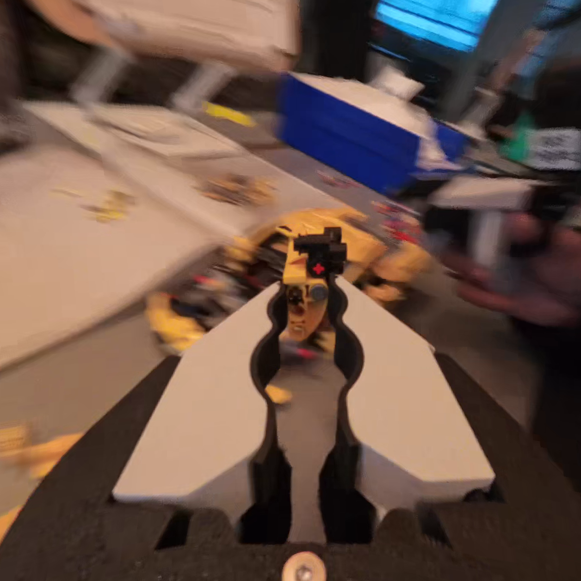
Of the point at (10, 298) and the blue box at (349, 137), the camera is closer to the point at (10, 298).
From the blue box at (349, 137) to the point at (380, 434) it is 0.611 meters.
The straight-line distance between the point at (205, 26) and the point at (336, 249) is 0.430 meters.
As the crow flies, the point at (202, 430) to the point at (10, 298) is 0.232 meters.
In camera coordinates, the point at (205, 26) has a depth of 0.445 meters.
The point at (528, 42) and the point at (195, 249) sit about 1.586 meters from each other.
The depth of the point at (528, 42) is 1.308 meters.
